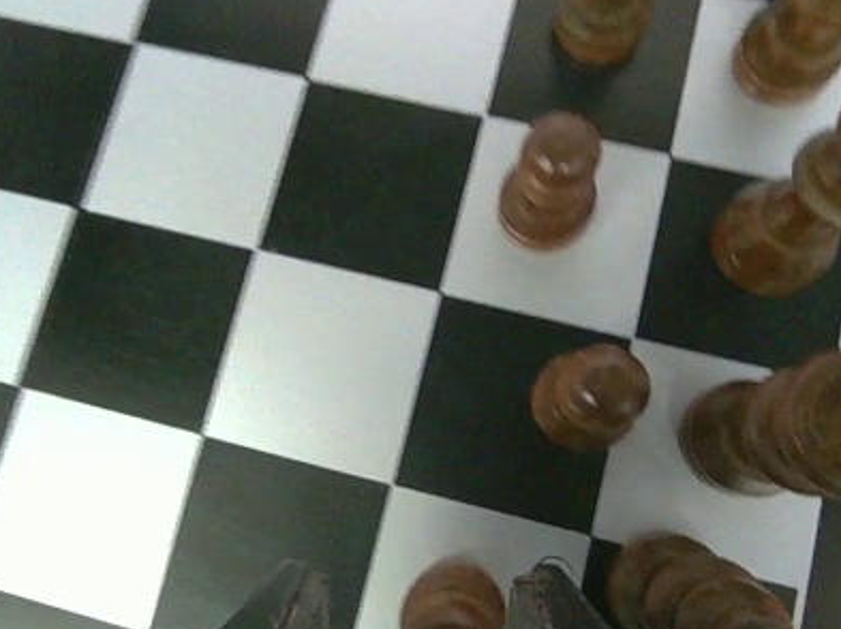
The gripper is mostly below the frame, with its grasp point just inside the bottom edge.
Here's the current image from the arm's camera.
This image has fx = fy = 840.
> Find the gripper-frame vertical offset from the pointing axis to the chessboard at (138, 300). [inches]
up: 0.5 inches
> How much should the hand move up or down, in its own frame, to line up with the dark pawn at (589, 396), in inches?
up: 0.6 inches
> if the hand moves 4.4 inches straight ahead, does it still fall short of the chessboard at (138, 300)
nope
